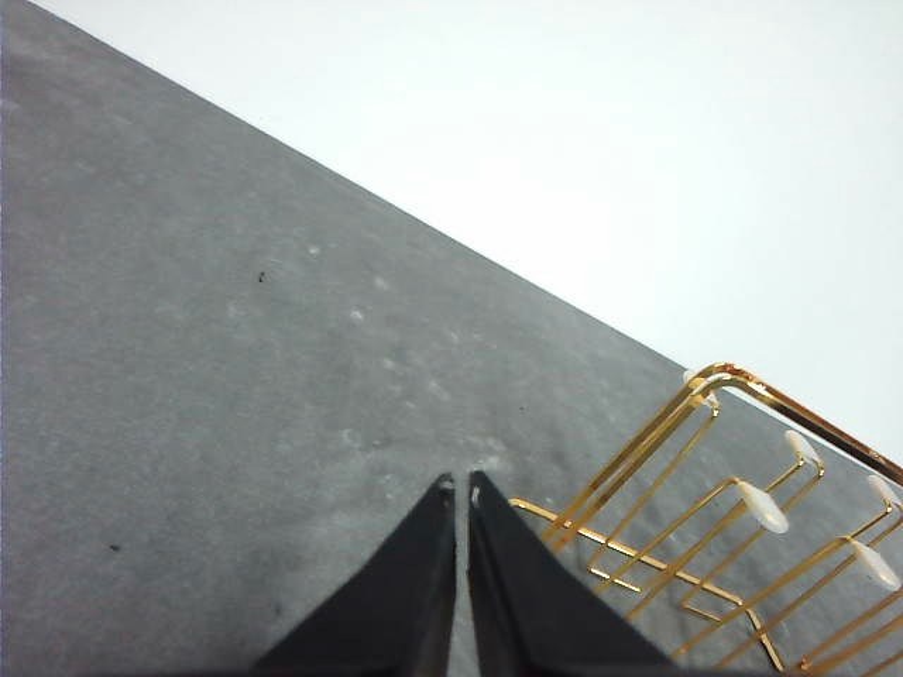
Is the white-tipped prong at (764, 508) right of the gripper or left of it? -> right
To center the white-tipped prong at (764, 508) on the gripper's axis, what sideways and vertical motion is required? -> right by 0.132 m and down by 0.099 m
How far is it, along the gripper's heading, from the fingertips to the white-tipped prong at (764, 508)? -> 0.135 m
